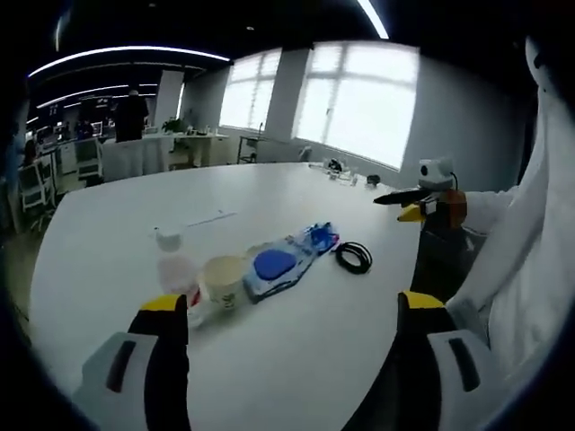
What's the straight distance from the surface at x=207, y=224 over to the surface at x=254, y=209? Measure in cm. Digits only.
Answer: 19.7
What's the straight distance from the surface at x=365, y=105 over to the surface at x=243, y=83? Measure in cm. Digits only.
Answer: 285.8
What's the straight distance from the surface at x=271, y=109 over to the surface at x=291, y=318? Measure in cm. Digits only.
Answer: 342.7
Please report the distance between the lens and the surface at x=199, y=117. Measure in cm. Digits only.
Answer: 467.7
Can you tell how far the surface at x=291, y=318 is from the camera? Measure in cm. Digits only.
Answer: 30.4
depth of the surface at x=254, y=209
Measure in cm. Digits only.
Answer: 67.5
